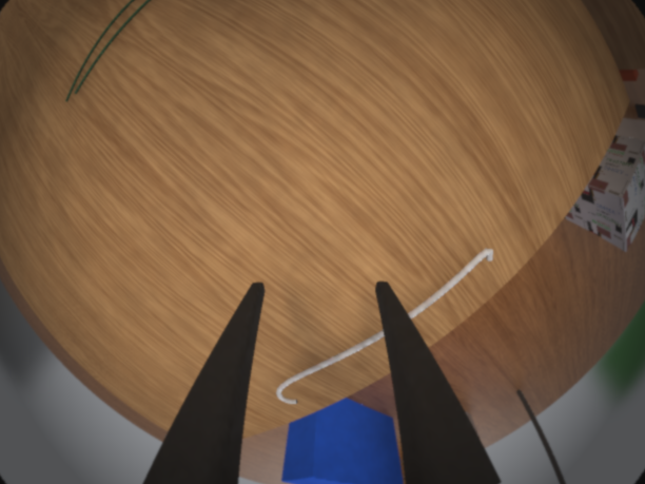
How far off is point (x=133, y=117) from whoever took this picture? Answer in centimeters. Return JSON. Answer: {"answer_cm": 13.3}
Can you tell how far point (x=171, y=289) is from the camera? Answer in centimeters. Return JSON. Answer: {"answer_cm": 19.0}
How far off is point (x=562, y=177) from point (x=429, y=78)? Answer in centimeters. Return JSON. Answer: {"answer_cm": 15.1}
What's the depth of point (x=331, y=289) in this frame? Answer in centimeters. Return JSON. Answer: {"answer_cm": 18.3}
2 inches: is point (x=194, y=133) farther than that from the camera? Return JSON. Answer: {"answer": true}
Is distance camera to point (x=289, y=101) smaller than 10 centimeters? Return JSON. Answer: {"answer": false}
